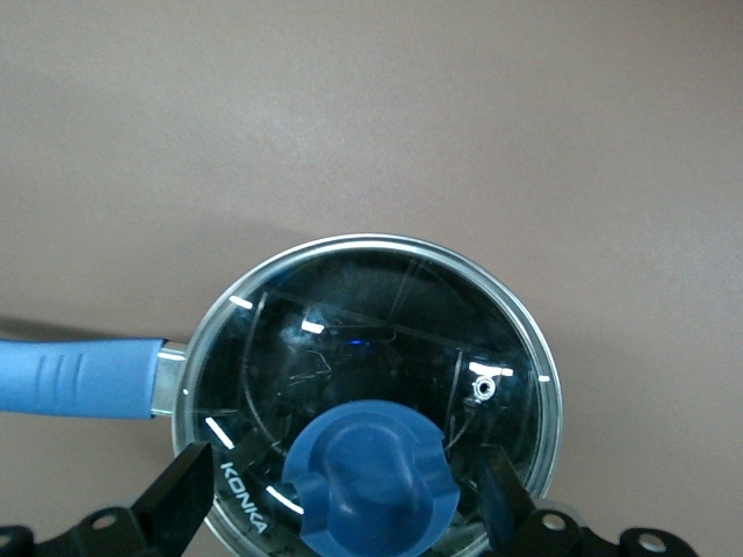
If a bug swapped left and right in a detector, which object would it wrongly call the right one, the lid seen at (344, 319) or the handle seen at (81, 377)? the handle
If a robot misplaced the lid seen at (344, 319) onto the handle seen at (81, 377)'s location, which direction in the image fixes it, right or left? right
